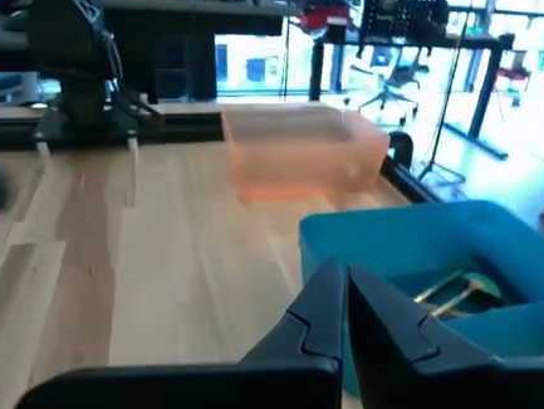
1. How far off is the spot at (255, 116) from whoever took this picture?
It's 52.4 centimeters away.
2. how far is the spot at (397, 93) from the spot at (196, 77) in real life
I'd say 166.9 centimeters.
3. How far off is the spot at (67, 174) from whoever took this picture?
The camera is 50.1 centimeters from the spot at (67, 174).
